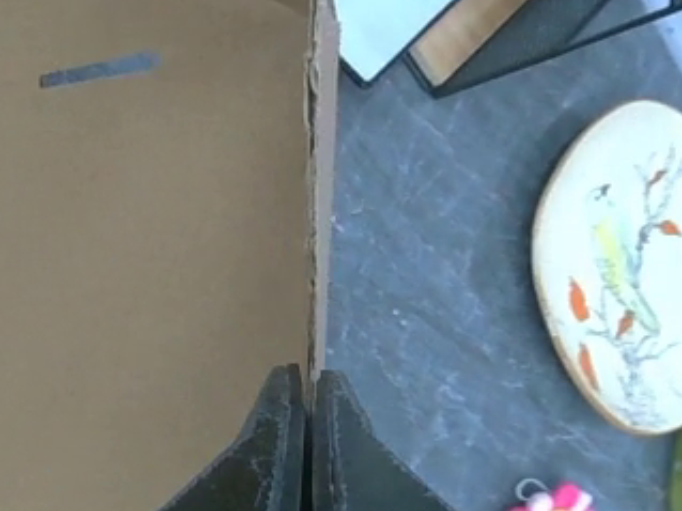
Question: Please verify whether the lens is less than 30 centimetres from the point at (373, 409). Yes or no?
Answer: no

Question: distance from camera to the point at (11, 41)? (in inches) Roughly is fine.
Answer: It's about 10 inches away.

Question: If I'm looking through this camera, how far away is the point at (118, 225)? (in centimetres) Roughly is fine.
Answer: 22 centimetres, roughly.

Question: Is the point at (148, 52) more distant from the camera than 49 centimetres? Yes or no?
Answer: no

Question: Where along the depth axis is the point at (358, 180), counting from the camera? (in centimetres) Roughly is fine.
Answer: It's 43 centimetres away.

